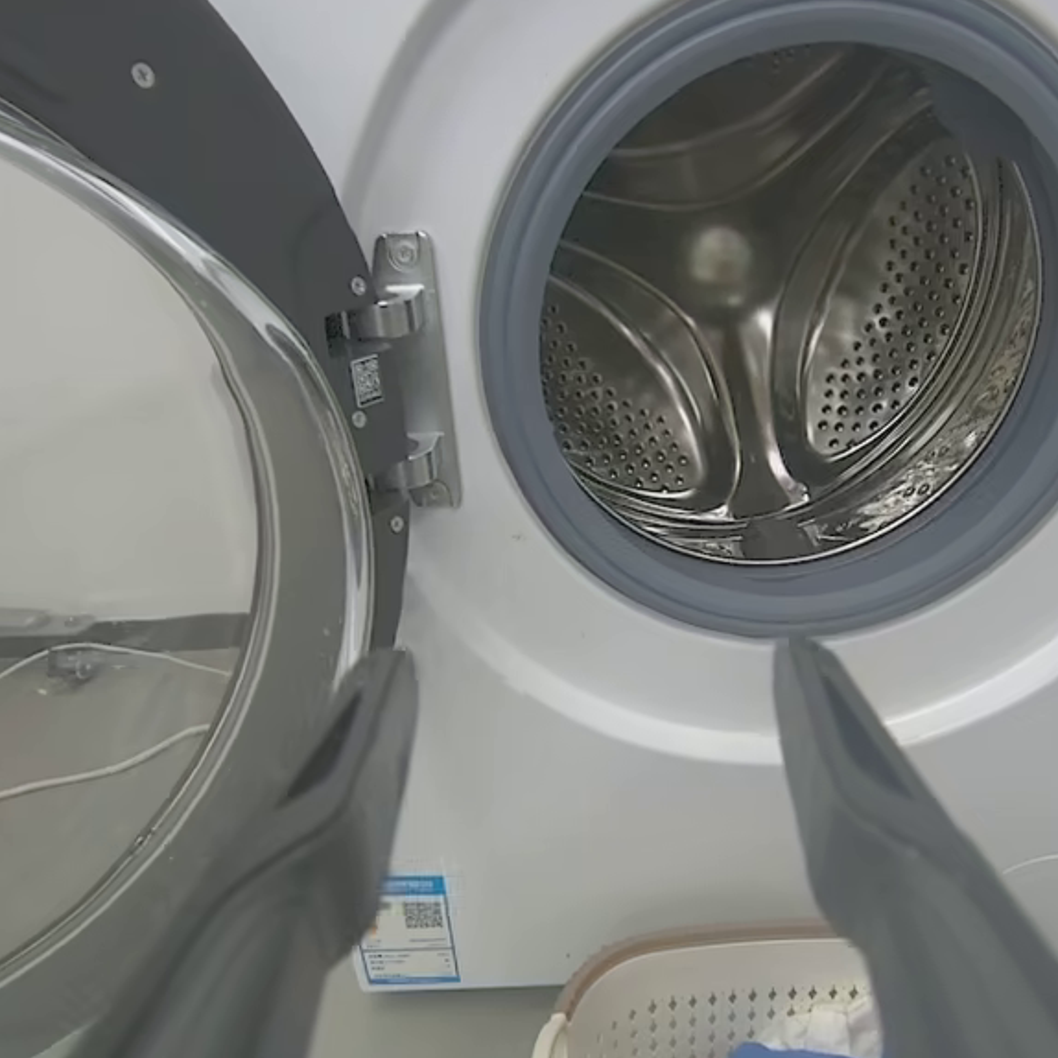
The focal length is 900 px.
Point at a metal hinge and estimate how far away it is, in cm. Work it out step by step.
Position in the image: (399, 325)
Edges: (384, 234), (410, 498)
Span in pixels = √((410 - 384)² + (498 - 234)²) = 265 px
Actual span ≈ 12.8 cm
Depth = focal length · actual span / span in pixels = 900 · 12.8 / 265 = 43.5 cm
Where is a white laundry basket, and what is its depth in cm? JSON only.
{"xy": [670, 998], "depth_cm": 56.1}
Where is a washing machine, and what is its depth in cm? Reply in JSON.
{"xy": [301, 223], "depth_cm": 35.8}
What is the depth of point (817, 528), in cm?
55.2
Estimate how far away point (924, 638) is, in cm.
54.5
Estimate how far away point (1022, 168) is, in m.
0.445
